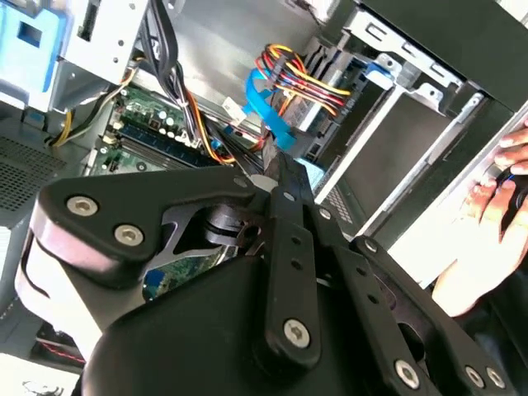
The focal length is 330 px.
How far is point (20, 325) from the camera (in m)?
0.325
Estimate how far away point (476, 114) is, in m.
0.201
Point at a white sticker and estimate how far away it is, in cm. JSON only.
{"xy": [235, 111], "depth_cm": 30.7}
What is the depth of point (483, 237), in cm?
41.7
